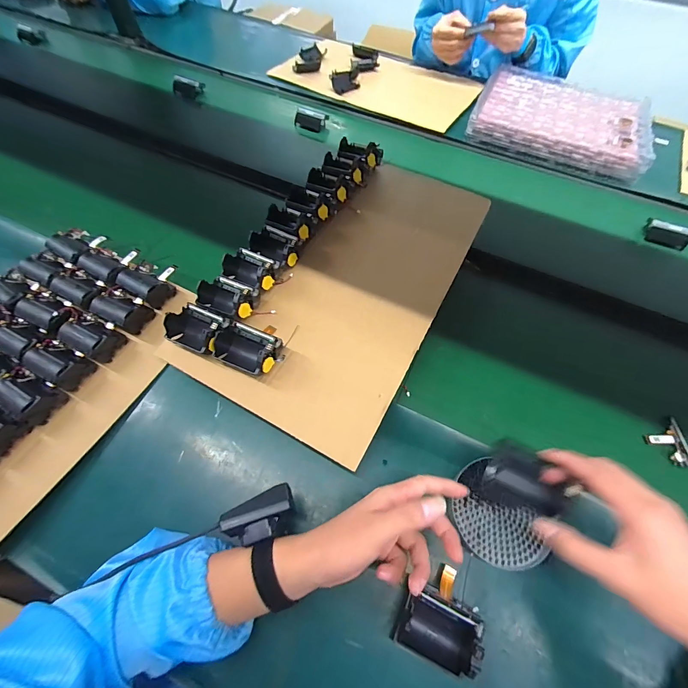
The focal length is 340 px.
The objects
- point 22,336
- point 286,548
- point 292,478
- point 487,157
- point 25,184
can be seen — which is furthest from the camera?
point 487,157

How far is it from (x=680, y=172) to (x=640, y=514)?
85.2 centimetres

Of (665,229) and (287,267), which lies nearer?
(287,267)

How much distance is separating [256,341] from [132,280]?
22.3 cm

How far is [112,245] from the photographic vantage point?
1.892 feet

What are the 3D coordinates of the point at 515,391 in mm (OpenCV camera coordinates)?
(249, 69, 496)

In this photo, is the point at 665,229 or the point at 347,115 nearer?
the point at 665,229

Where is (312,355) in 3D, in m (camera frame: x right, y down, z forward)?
(-0.041, 0.015, 0.449)

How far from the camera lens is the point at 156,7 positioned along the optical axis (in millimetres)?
969

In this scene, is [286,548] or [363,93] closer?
[286,548]

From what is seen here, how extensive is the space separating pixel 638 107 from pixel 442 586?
1.086m

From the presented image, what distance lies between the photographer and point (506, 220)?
2.263 feet

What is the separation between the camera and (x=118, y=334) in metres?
0.499

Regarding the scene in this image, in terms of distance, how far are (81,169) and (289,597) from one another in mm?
831

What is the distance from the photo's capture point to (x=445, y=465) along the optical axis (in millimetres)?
425

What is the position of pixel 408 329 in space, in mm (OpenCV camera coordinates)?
(89, -20, 467)

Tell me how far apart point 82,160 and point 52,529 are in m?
0.691

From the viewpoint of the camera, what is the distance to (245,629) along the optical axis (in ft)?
1.044

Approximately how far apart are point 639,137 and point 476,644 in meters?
0.966

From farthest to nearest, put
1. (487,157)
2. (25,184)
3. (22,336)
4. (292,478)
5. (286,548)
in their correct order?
(487,157)
(25,184)
(22,336)
(292,478)
(286,548)

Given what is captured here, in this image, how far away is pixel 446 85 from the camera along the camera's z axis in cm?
86.9

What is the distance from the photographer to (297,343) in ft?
1.487

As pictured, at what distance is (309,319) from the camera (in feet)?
1.551
